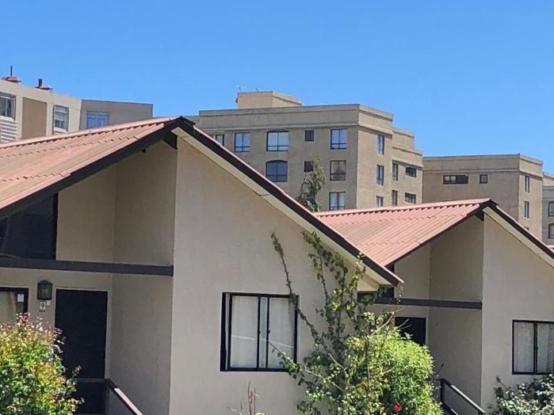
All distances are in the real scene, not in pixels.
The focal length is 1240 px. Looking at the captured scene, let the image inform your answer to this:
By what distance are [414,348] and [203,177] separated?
625 cm

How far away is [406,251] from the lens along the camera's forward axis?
2560 centimetres

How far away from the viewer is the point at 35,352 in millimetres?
16360

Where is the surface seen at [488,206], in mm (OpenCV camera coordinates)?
(4670, -27, 27321)

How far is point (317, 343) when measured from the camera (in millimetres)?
21676

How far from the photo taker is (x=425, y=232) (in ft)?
87.4

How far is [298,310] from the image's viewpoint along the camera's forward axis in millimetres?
21756

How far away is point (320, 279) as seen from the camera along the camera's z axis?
867 inches

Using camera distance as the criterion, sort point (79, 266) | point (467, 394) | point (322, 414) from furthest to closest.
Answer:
point (467, 394), point (322, 414), point (79, 266)

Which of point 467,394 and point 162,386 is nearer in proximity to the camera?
point 162,386

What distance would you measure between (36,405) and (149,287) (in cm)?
477

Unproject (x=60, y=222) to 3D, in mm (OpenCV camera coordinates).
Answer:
(-3558, 255, 20641)

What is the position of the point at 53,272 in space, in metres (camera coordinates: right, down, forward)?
(-3.68, 1.06, 20.66)

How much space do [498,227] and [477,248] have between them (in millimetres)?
686

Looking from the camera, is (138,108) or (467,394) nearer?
(467,394)

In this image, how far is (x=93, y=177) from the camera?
2136cm

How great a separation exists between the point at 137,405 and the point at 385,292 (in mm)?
5497

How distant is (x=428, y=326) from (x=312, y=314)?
7310 mm

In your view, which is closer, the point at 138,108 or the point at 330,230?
the point at 330,230

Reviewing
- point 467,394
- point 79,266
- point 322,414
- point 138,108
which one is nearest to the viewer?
point 79,266

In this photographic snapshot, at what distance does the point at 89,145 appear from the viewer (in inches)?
791

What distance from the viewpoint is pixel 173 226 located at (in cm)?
2019

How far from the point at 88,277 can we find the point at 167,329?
198 cm
